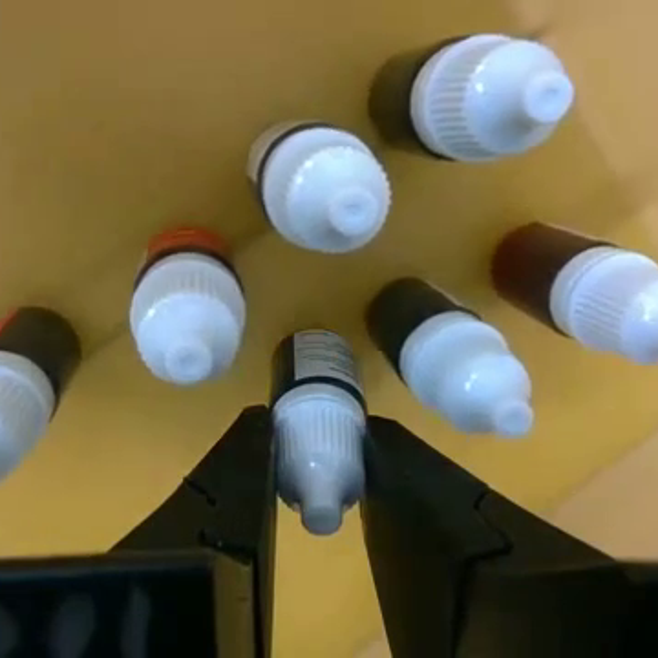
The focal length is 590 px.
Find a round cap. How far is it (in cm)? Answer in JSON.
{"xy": [494, 88], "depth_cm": 7.6}
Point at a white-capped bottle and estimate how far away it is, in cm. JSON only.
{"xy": [457, 366], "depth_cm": 9.4}
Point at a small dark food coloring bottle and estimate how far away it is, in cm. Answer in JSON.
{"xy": [315, 399], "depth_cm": 10.2}
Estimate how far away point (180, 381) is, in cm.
8.2
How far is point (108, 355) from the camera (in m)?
0.13
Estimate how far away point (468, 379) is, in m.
0.09
